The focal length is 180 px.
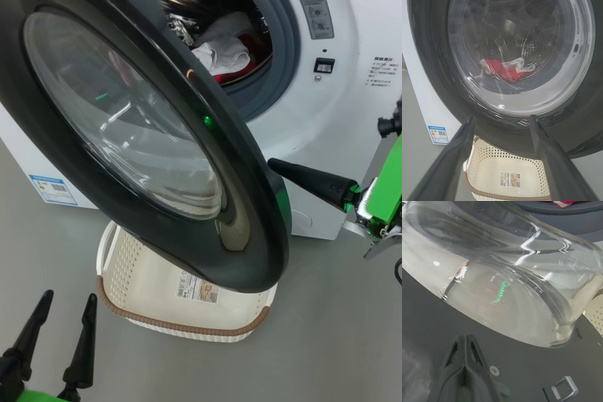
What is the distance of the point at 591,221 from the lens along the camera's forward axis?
1.183 feet

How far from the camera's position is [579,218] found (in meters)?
0.370

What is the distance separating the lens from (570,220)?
1.233ft

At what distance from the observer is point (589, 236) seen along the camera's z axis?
14.38 inches
